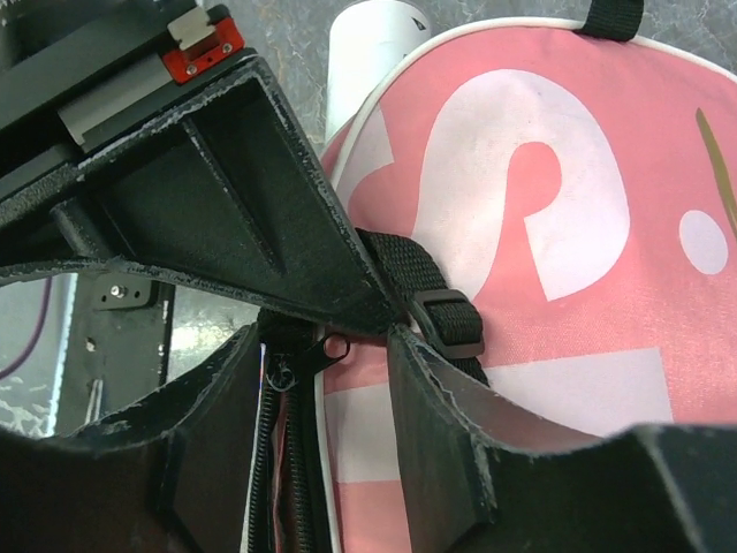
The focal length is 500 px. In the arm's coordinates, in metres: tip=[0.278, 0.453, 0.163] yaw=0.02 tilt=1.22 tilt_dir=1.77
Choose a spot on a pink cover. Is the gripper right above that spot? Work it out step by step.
Pink cover: at (547, 115)
Spot straight below the gripper: (325, 334)
Offset right in the picture ~ 0.069 m
Offset up in the picture ~ 0.077 m
Picture right, in the arm's axes = (cos(yaw), sin(yaw)) = (cos(0.02), sin(0.02)) = (1.000, 0.020)
Picture up, in the arm's axes = (-sin(yaw), cos(yaw)) = (-0.020, 1.000)
Move = offset right * picture right + offset up * picture up = 0.069 * (1.000, 0.020) + 0.077 * (-0.020, 1.000) = (0.067, 0.078) m
Target = tip + move = (0.278, 0.453) + (0.067, 0.078) = (0.345, 0.531) m
Distance to move = sqrt(0.067**2 + 0.078**2) = 0.103 m
Lined up (within 0.02 m)? 0.103 >= 0.02, so no
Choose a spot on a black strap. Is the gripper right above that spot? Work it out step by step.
Black strap: at (612, 23)
Spot straight below the gripper: (325, 334)
Offset right in the picture ~ 0.095 m
Offset up in the picture ~ 0.117 m
Picture right, in the arm's axes = (cos(yaw), sin(yaw)) = (cos(0.02), sin(0.02)) = (1.000, 0.020)
Picture up, in the arm's axes = (-sin(yaw), cos(yaw)) = (-0.020, 1.000)
Move = offset right * picture right + offset up * picture up = 0.095 * (1.000, 0.020) + 0.117 * (-0.020, 1.000) = (0.093, 0.119) m
Target = tip + move = (0.278, 0.453) + (0.093, 0.119) = (0.371, 0.572) m
Distance to move = sqrt(0.093**2 + 0.119**2) = 0.151 m
Lined up (within 0.02 m)? 0.151 >= 0.02, so no
